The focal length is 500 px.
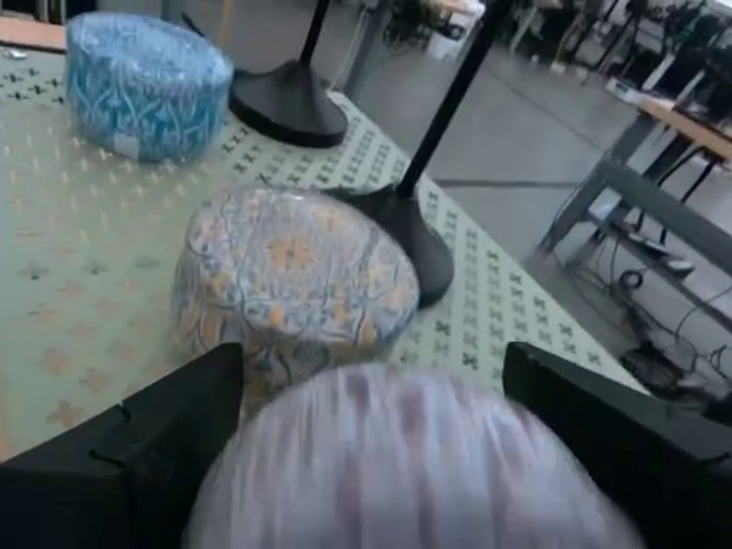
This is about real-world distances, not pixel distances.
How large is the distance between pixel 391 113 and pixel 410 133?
25.8 centimetres

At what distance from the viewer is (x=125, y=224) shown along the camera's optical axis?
0.158 m

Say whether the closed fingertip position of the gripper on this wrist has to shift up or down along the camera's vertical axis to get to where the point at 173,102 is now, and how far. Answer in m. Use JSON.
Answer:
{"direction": "up", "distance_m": 0.081}

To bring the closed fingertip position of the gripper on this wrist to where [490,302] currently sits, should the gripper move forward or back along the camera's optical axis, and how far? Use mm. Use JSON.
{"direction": "forward", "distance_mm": 104}

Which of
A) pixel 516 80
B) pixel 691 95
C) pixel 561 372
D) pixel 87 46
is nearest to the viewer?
pixel 561 372

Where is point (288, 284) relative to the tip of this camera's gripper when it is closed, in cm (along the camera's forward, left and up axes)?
(0.6, 2.0, 1.7)

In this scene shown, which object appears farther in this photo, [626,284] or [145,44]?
[626,284]

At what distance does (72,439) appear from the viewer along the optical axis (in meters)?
0.061

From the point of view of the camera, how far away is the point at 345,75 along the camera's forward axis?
9.741ft

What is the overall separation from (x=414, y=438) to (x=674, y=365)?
8.384 ft

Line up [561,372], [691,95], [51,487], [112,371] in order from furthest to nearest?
[691,95]
[112,371]
[561,372]
[51,487]

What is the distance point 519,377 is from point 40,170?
0.538 ft

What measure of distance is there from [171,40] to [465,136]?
3.547m

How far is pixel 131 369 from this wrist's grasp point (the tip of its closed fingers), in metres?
0.062

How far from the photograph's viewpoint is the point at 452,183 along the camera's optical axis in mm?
2852

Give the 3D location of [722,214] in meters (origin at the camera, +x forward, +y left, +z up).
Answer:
(3.020, -2.046, 0.347)

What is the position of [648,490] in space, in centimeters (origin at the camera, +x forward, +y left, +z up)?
(6.9, -3.8, -2.9)

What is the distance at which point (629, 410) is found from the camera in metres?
0.075

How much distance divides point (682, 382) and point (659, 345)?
0.803 feet

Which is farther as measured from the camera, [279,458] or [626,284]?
[626,284]

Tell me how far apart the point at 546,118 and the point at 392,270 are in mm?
5157

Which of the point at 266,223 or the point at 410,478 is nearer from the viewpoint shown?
the point at 410,478

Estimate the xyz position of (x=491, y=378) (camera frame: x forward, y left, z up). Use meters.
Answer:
(0.177, -0.044, -0.037)

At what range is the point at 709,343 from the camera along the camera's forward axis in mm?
2362

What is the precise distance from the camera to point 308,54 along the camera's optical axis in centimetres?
25.4

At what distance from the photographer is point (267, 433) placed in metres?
0.066

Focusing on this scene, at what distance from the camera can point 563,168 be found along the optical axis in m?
3.824
